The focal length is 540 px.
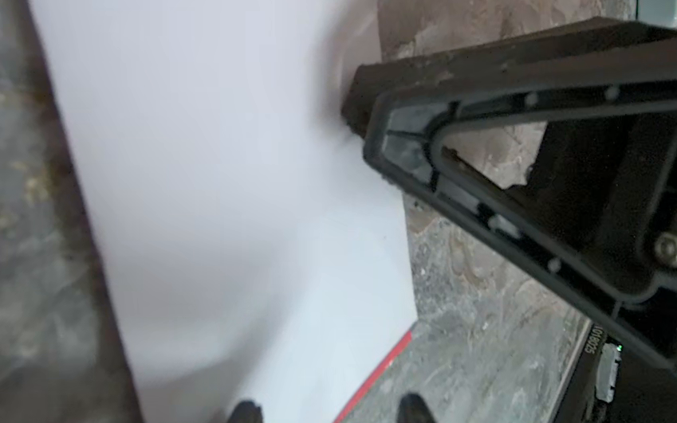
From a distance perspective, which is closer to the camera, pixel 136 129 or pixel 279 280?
pixel 136 129

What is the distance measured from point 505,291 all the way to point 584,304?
0.114 meters

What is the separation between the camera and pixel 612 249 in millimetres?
120

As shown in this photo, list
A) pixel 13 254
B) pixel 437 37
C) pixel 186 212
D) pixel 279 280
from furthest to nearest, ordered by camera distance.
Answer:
pixel 437 37 > pixel 279 280 > pixel 186 212 > pixel 13 254

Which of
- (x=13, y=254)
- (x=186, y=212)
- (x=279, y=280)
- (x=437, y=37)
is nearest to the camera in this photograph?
(x=13, y=254)

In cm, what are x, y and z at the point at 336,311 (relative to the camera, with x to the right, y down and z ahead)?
(-0.1, 2.1, 13.6)

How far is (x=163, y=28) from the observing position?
83mm

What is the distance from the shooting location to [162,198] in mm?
90

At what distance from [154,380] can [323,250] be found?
4.6 cm

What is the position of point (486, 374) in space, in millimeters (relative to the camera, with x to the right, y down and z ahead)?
(59, 59, 229)

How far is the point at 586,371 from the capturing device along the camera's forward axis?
359 mm

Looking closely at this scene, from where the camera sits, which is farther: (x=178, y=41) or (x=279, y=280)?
(x=279, y=280)

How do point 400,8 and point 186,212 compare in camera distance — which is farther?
point 400,8

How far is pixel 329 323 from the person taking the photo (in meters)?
0.134

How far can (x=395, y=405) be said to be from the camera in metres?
0.169

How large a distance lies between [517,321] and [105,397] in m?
0.200

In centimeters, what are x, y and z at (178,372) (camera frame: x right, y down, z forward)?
(-2.8, 2.5, 10.0)

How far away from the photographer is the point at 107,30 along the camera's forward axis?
0.248 feet

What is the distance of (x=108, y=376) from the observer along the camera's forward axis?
8.9 centimetres

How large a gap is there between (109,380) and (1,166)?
0.037m

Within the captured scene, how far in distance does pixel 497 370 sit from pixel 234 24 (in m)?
0.193

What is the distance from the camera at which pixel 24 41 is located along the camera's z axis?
0.068m
